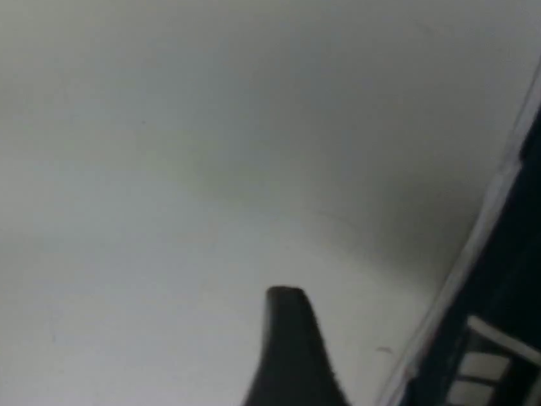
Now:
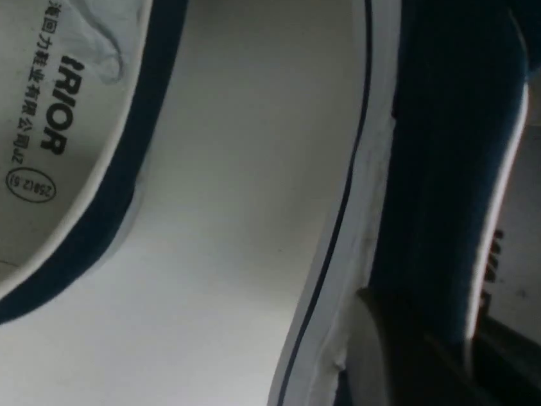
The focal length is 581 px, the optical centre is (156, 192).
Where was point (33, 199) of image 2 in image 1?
out of view
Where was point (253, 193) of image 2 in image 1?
out of view
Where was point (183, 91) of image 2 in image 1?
out of view
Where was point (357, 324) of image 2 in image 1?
on the gripper
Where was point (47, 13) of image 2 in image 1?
out of view
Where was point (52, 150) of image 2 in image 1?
out of view
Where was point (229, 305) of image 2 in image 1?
out of view
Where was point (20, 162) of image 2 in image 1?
out of view
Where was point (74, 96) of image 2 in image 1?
out of view
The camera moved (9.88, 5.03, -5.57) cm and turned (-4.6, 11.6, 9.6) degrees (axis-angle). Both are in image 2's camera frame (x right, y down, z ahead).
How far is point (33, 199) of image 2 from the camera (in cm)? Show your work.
Same point in image 1: out of view, so can't triangulate
Depth by eye ≈ 19.6 cm
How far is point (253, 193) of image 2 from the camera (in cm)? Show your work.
Same point in image 1: out of view, so can't triangulate
Depth by eye ≈ 21.1 cm
